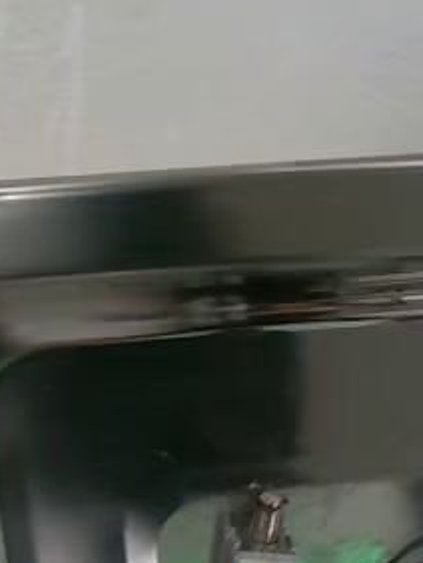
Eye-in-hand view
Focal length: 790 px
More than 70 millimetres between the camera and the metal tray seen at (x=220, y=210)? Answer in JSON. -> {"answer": true}
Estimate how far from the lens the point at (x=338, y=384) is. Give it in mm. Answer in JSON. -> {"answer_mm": 135}
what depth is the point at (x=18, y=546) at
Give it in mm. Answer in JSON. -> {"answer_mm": 135}
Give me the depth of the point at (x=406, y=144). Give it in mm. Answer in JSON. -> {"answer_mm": 129}
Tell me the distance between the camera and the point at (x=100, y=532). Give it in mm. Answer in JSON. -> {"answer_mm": 136}
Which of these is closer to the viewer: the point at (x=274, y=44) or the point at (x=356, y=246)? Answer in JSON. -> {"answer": "point at (x=356, y=246)"}
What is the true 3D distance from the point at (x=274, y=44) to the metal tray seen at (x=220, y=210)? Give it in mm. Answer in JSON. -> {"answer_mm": 39}
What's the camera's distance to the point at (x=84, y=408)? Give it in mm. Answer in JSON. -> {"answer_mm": 131}
